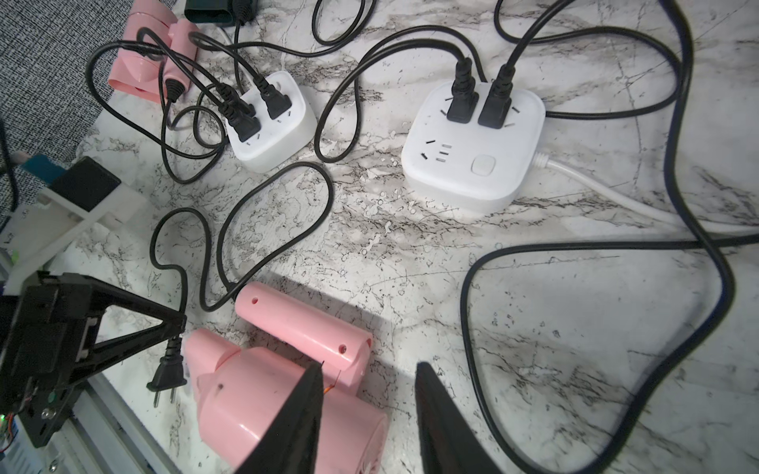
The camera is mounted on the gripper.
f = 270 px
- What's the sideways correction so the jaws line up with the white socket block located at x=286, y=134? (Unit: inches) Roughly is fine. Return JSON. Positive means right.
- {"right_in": -4}
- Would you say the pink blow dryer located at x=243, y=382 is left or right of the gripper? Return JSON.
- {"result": "left"}
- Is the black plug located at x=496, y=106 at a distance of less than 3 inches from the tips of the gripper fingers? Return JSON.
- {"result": false}
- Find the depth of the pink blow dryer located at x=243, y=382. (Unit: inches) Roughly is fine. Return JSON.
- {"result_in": 7}
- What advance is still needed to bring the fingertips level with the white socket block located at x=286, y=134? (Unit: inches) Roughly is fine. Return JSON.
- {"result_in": 9}
